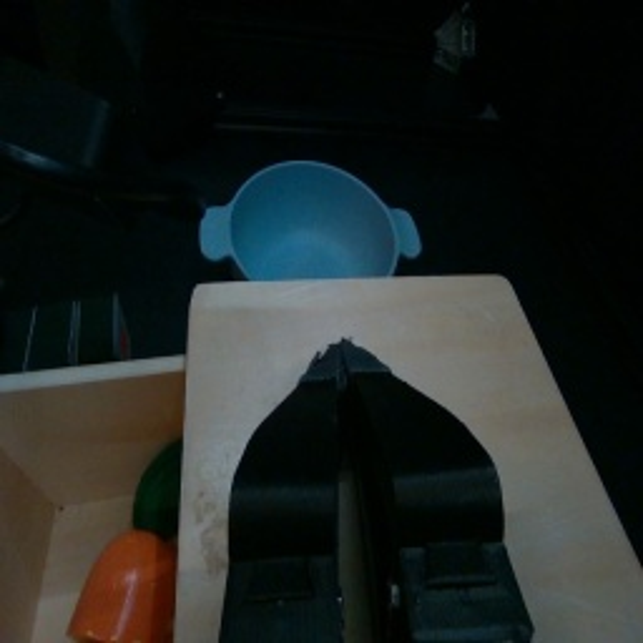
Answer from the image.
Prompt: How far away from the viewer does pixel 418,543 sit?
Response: about 7.1 centimeters

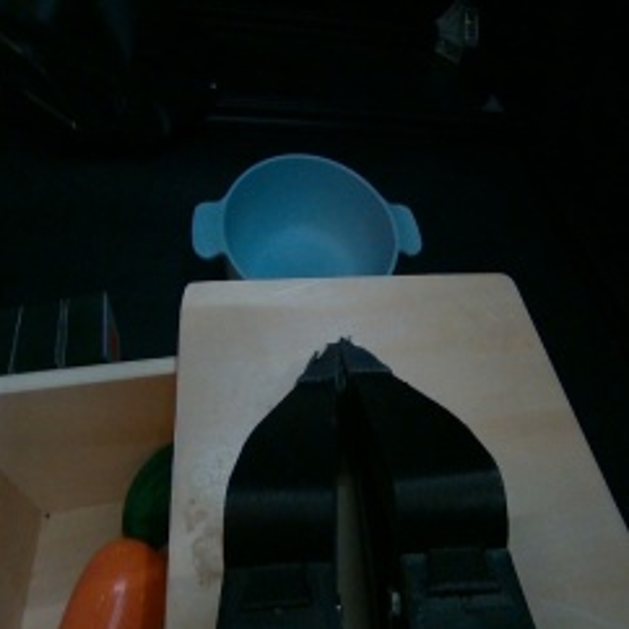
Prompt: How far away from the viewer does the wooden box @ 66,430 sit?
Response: about 18.1 centimeters

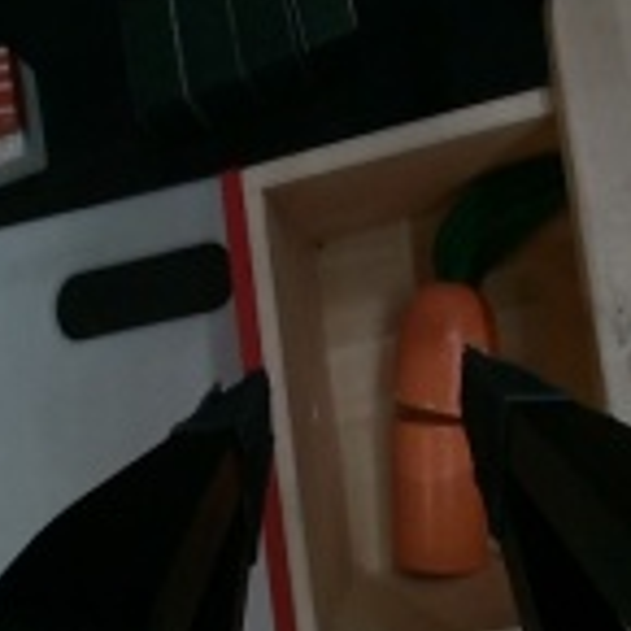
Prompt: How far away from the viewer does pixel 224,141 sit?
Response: about 31.0 centimeters

